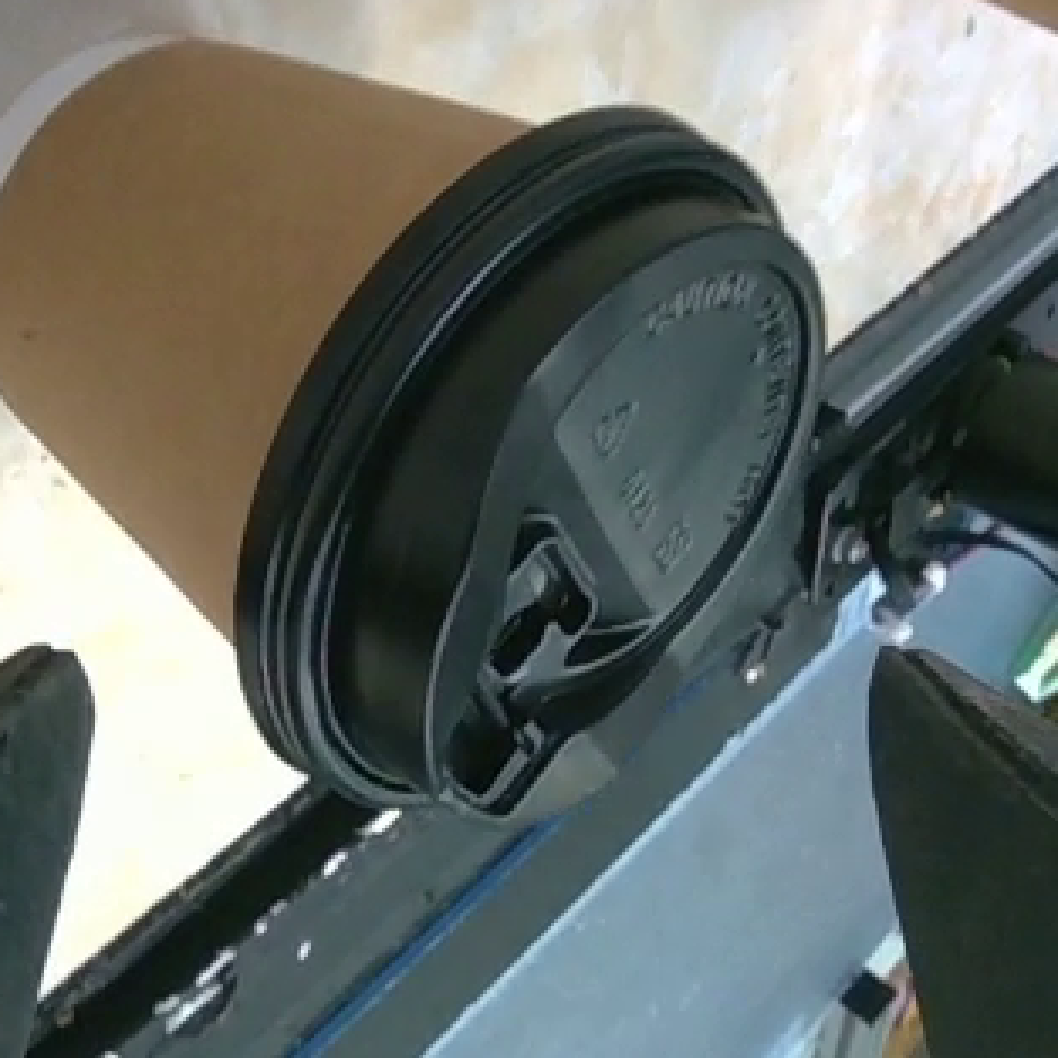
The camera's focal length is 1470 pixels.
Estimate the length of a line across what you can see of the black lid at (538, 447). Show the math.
Physical size ≈ 8.4 cm
Edge pixels: (319, 777), (733, 155)
Size in pixels = √((733 − 319)² + (777 − 155)²) = 747 px
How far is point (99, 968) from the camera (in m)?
0.317
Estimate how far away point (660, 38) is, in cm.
30.8
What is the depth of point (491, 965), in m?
0.457
